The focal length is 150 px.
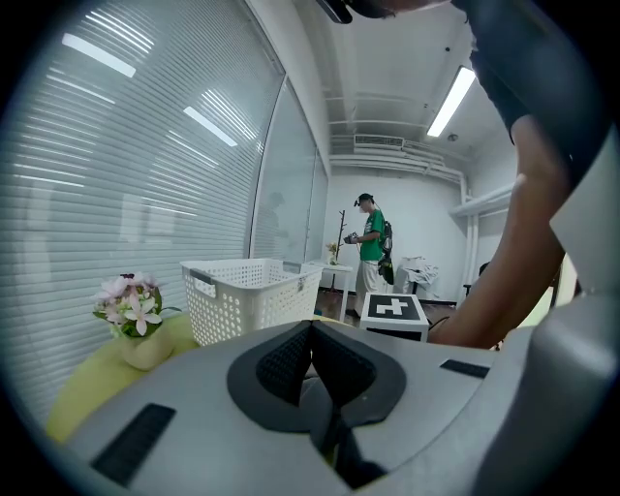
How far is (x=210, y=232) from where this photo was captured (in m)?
0.563

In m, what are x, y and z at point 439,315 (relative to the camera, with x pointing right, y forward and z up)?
(2.454, 2.086, -1.258)

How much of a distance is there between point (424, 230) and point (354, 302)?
212.8cm

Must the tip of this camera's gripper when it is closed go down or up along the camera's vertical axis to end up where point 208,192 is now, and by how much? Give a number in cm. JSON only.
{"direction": "up", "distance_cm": 29.1}

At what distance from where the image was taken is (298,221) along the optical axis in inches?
60.36

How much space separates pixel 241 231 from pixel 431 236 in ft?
11.363

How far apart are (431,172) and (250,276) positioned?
11.979 feet

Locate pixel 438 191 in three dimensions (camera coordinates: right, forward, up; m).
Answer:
(2.856, 2.499, 1.287)

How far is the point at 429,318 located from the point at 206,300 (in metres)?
3.133

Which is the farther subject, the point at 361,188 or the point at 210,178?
the point at 361,188

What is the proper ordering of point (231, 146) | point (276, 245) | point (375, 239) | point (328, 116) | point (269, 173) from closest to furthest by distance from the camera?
1. point (231, 146)
2. point (269, 173)
3. point (276, 245)
4. point (375, 239)
5. point (328, 116)

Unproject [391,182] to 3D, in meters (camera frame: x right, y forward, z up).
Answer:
(1.780, 2.766, 1.446)

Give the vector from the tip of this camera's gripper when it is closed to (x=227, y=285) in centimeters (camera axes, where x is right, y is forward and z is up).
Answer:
(-13.1, 8.8, -0.1)

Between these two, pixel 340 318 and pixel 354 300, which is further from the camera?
pixel 354 300

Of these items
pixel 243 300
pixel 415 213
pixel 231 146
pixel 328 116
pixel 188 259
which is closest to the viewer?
pixel 243 300

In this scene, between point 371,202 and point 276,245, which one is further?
point 371,202

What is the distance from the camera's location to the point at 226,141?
20.88 inches

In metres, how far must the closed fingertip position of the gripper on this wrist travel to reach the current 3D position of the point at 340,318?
1.960

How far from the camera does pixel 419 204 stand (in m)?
2.620

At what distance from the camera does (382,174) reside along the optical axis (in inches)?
110.83

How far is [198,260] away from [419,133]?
382.2 cm

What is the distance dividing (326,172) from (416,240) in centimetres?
228.1

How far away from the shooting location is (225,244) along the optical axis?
0.655 metres

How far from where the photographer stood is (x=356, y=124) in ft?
7.463

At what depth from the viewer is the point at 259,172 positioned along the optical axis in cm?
77.9

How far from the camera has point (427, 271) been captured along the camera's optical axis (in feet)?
7.125

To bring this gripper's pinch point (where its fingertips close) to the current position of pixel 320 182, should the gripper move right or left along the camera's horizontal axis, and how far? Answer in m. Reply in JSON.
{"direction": "right", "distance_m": 0.160}
